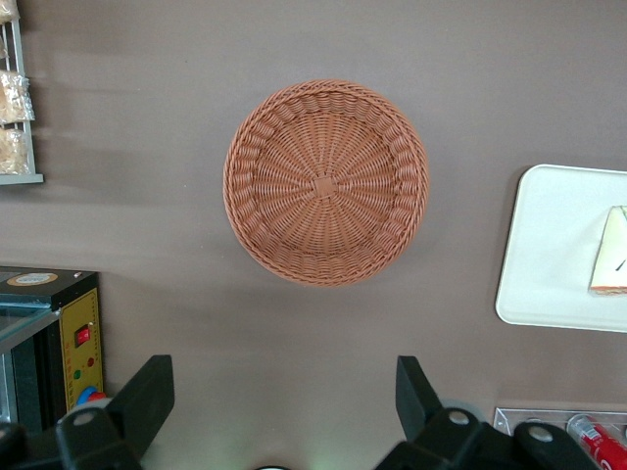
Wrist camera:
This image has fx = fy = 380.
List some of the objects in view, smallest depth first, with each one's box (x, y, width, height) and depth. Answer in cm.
1. black yellow toaster oven: [0, 266, 104, 167]; 51.4 cm
2. plastic wrapped bread: [0, 128, 29, 46]; 54.8 cm
3. round wicker basket: [223, 80, 206, 206]; 58.3 cm
4. white rectangular tray: [496, 164, 131, 168]; 60.4 cm
5. red soda can: [566, 414, 61, 56]; 60.9 cm

